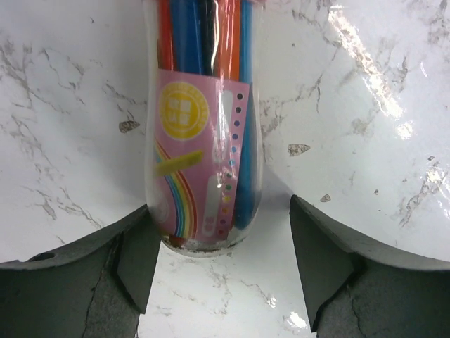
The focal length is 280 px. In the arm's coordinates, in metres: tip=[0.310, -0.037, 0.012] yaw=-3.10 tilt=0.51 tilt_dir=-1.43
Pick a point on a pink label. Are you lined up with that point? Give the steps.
Pink label: pixel (200, 162)
Going straight down, the gripper lands at: (225, 204)
Error right in the image: about -0.006 m
Error up in the image: about 0.038 m
Image right, in the arm's axes = (cos(yaw), sin(yaw)) = (cos(-3.10), sin(-3.10)) = (-0.999, -0.042)
Image up, in the arm's axes = (-sin(yaw), cos(yaw)) = (0.042, -0.999)
Move = error right * image right + error up * image up = -0.006 * (-0.999, -0.042) + 0.038 * (0.042, -0.999) = (0.008, -0.038) m
New position = tip + move = (0.310, -0.037) + (0.008, -0.038) = (0.318, -0.075) m
Distance to move = sqrt(0.008^2 + (-0.038)^2) = 0.039 m
Lined up (within 0.02 m)? 0.039 >= 0.02, so no
